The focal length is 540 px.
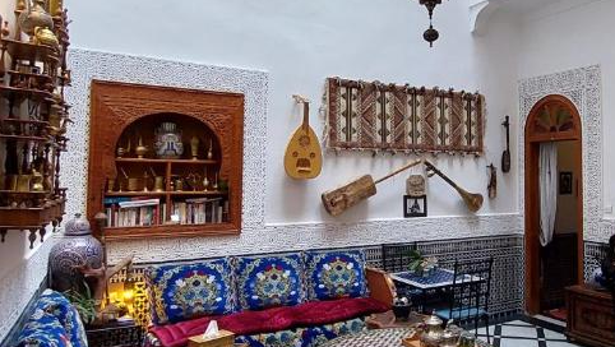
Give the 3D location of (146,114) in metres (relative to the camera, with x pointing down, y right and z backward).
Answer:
(-0.49, -1.24, -4.65)

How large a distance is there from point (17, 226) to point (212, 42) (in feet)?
9.47

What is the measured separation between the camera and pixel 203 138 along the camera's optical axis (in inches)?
198

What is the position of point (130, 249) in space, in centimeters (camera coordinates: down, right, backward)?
(59, -133, -458)

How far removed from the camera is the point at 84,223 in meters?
4.05

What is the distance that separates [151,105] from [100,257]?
1.38 metres

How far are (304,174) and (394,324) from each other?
173 cm

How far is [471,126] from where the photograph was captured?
5837 millimetres

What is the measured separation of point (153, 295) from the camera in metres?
4.36

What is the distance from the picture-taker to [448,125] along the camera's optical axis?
572cm

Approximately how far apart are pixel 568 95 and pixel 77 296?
4826mm

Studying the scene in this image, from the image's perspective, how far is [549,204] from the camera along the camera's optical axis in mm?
5999

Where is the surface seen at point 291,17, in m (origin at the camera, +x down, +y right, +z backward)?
(-1.48, -0.11, -5.12)

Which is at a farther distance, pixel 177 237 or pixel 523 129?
pixel 523 129

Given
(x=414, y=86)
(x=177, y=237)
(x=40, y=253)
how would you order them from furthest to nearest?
1. (x=414, y=86)
2. (x=177, y=237)
3. (x=40, y=253)

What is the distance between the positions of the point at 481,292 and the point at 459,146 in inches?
63.9

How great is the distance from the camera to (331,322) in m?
4.33

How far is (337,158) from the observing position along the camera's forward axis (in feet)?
17.3

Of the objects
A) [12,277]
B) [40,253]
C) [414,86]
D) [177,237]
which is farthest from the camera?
[414,86]

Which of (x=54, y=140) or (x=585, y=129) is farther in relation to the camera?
(x=585, y=129)

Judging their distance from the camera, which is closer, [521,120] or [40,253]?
[40,253]

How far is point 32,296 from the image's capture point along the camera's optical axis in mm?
3450

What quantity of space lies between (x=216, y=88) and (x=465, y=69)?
2.78 m
